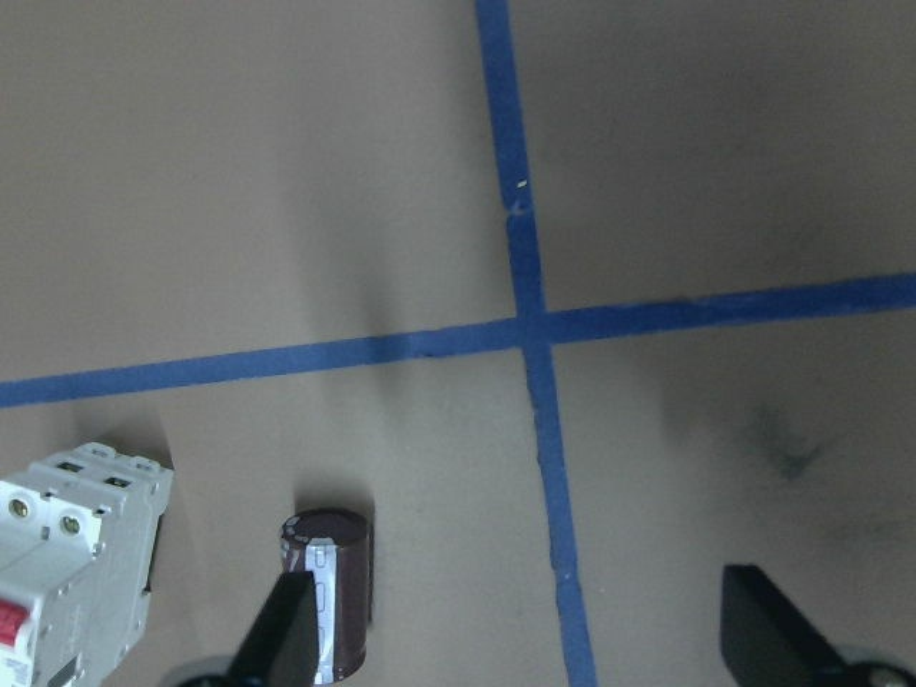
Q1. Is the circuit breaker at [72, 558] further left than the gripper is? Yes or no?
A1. yes

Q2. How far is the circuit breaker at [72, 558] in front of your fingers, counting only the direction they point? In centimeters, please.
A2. 4.6

